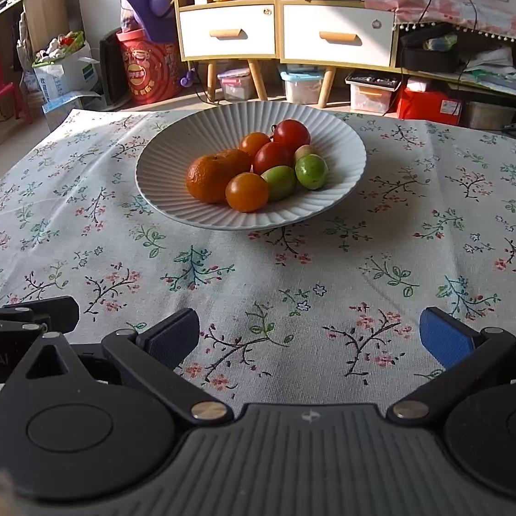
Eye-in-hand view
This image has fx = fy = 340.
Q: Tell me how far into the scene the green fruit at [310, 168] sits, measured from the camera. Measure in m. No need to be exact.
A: 0.27
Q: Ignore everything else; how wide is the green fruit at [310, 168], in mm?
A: 26
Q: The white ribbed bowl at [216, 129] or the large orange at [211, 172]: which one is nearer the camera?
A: large orange
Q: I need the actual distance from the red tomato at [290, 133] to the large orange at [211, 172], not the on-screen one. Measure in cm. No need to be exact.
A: 9
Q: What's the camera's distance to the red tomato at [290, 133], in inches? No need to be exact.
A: 12
